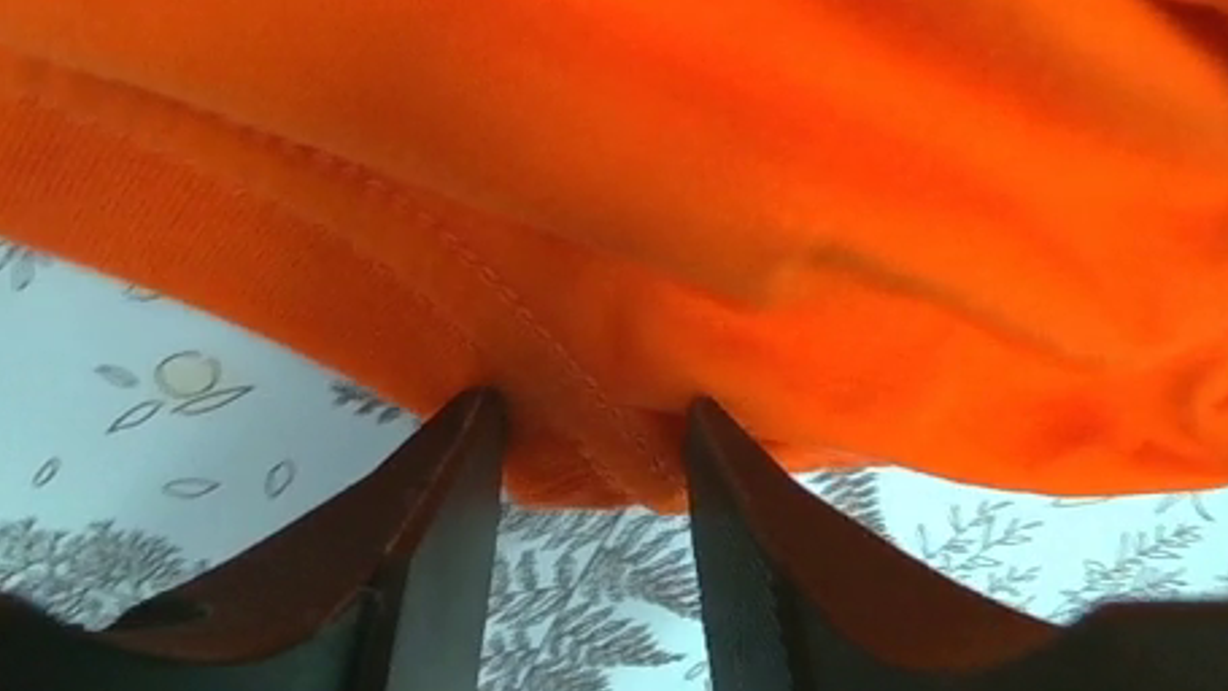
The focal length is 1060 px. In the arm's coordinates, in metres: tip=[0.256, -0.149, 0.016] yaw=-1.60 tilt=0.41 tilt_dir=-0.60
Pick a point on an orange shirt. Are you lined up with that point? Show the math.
Orange shirt: pixel (924, 47)
Where the gripper would land: (584, 415)
Error right in the image ≈ 0.039 m
Error up in the image ≈ 0.053 m
Image right, in the arm's axes = (cos(yaw), sin(yaw)) = (cos(-1.60), sin(-1.60)) = (-0.029, -1.000)
Image up, in the arm's axes = (-sin(yaw), cos(yaw)) = (1.000, -0.029)
Move = error right × image right + error up × image up = 0.039 × (-0.029, -1.000) + 0.053 × (1.000, -0.029) = (0.052, -0.041) m
New position = tip + move = (0.256, -0.149) + (0.052, -0.041) = (0.308, -0.190) m
Distance to move = √(0.052² + (-0.041)²) = 0.066 m
Lined up (within 0.02 m)? 0.066 ≥ 0.02, so no
